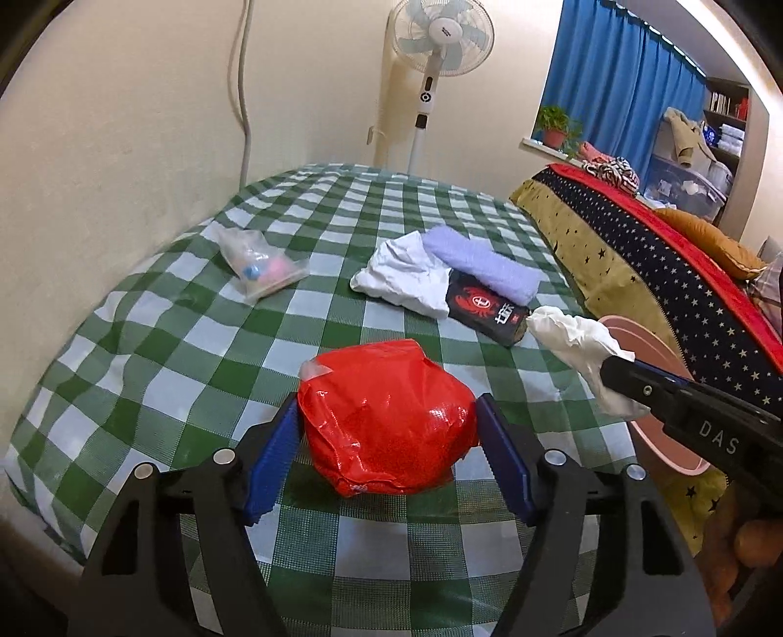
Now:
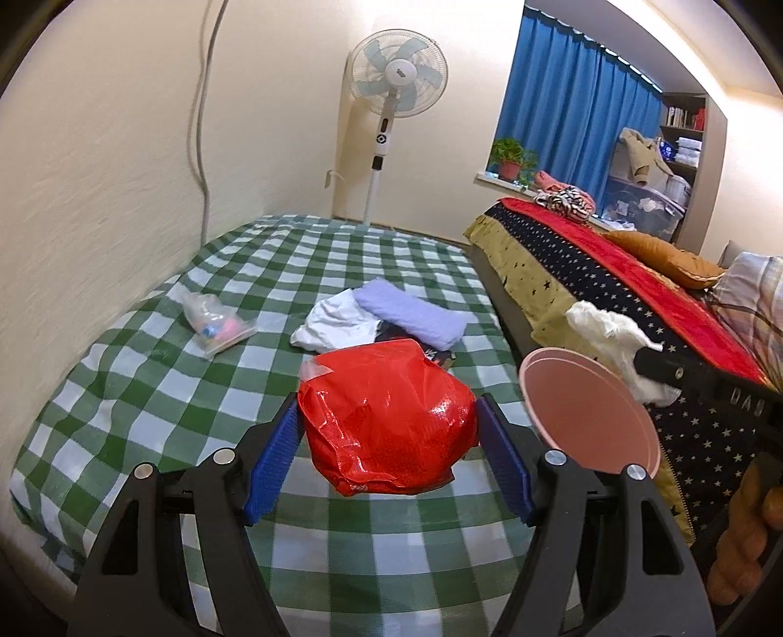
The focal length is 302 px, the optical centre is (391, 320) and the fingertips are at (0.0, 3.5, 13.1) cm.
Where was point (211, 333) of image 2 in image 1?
[253, 273]
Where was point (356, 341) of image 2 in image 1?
[427, 289]
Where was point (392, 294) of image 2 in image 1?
[460, 242]
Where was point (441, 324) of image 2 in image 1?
[517, 277]
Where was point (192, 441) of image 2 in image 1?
[225, 405]
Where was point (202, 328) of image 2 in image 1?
[244, 268]
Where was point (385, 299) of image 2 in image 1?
[453, 246]
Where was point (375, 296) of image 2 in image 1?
[443, 242]
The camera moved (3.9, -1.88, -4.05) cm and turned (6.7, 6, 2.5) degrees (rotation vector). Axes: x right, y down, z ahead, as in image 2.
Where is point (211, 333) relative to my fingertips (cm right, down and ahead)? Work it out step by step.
Same point in image 1: (253, 273)
Lens distortion: too large to triangulate
Depth by eye ≈ 25.1 cm
Right of the camera ≈ -17.2 cm
Down from the camera ≈ 1.3 cm
From the fingertips = (right, down, depth) - fingertips = (-17.2, 1.3, 25.1) - (0.0, 3.5, 13.1) = (-17.2, -2.2, 12.0) cm
Would closing now pinch that exact spot? no
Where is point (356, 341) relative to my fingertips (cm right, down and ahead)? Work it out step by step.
Same point in image 1: (427, 289)
Lens distortion: small
Corrected for the turn = (427, 289) rotated by (-6.7, -6, -2.5) degrees = (394, 324)
Disparity in x = 394 - 356 = 38 px
Pixels from centre = 394 - 391 = 3 px
Depth = (focal length · move right - pixels from centre · move ahead) / disparity = (302 · 3.9 - 3 · (-4.05)) / 38 = (1177.8 - (-12.15)) / 38 = 1189.95 / 38 = 31.3 cm
Right of the camera = (x - centre x) · depth / focal length = (356 - 391) · 31.3 / 302 = -3.6 cm
Down from the camera = (y - centre y) · depth / focal length = (341 - 320) · 31.3 / 302 = 2.2 cm
From the fingertips = (right, down, depth) - fingertips = (-3.6, 2.2, 31.3) - (0.0, 3.5, 13.1) = (-3.6, -1.3, 18.2) cm
Would closing now pinch that exact spot? no
